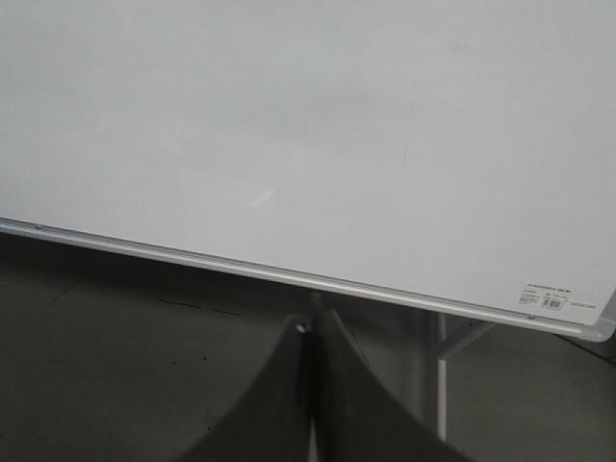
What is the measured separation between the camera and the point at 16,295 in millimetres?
1125

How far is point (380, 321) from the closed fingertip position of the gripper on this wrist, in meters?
1.090

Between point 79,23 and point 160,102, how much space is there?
0.085m

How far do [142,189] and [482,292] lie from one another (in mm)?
356

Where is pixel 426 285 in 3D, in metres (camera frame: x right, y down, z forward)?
(0.126, 0.067, 0.490)

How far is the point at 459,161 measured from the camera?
419 mm

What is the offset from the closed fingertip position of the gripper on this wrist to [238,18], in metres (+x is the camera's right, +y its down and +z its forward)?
(-0.056, -0.191, 0.260)

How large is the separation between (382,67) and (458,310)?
26.4 centimetres

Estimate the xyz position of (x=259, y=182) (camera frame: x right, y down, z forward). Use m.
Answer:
(-0.043, -0.035, 0.447)

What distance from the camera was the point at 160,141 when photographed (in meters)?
0.436

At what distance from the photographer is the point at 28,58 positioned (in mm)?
410

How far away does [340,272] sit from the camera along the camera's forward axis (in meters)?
0.492

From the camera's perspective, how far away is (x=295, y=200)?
1.487 feet

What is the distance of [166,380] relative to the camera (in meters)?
1.057

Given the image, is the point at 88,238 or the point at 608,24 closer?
the point at 608,24

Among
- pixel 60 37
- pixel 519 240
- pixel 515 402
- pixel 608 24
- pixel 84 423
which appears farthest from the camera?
pixel 515 402

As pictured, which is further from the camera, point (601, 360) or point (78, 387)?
point (601, 360)

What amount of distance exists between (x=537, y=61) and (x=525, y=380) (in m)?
0.973

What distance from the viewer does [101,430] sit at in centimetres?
99.3

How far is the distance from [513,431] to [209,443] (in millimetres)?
1199

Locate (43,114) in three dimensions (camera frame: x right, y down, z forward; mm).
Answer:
(-237, -96, 434)

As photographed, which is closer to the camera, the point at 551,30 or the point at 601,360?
the point at 551,30

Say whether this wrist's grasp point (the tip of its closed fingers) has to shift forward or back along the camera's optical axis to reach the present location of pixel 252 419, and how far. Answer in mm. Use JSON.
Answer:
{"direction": "back", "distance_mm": 46}

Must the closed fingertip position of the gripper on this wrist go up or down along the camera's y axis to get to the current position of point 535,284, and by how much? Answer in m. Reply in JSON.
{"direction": "down", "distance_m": 0.032}

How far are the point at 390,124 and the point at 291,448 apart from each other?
14.56 inches

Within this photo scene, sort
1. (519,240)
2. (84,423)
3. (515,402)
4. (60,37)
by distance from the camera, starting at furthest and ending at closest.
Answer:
(515,402), (84,423), (519,240), (60,37)

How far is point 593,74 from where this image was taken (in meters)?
0.373
